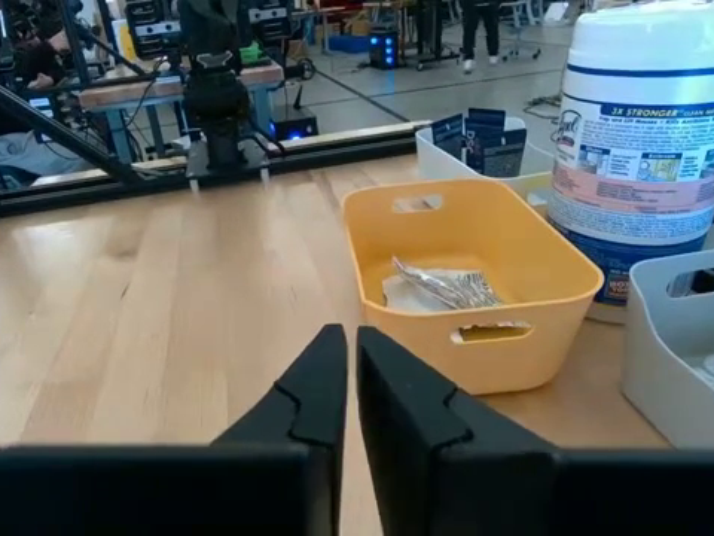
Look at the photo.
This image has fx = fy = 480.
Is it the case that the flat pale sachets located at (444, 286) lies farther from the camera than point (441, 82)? No.
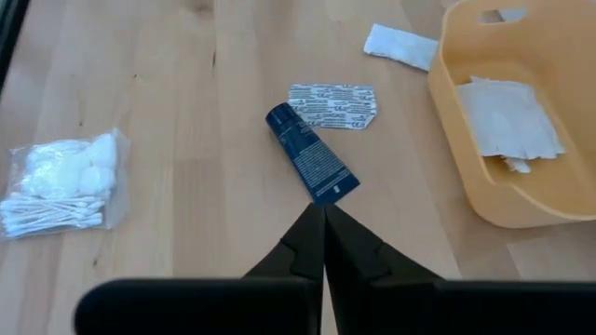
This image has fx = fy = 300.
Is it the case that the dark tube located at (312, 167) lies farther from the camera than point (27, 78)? No.
